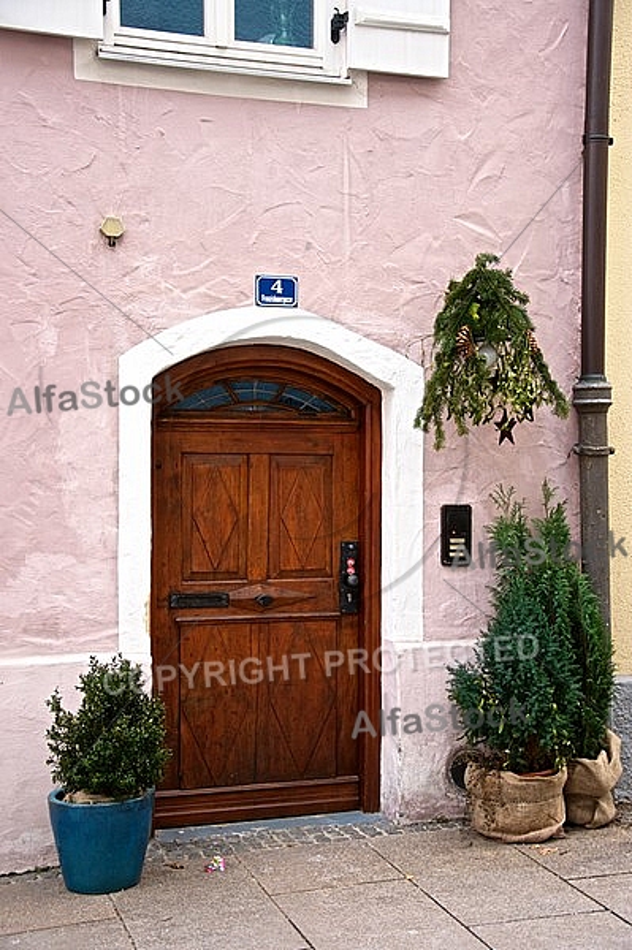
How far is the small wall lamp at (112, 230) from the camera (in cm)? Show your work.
Edges: (112, 216), (112, 247)
True size: about 14.3 cm
Size in the image = 247 - 216 = 31 px
Focal length: about 1290 px
Depth = focal length * true size / size in the image = 1290 * 14.3 / 31 = 595.1 cm
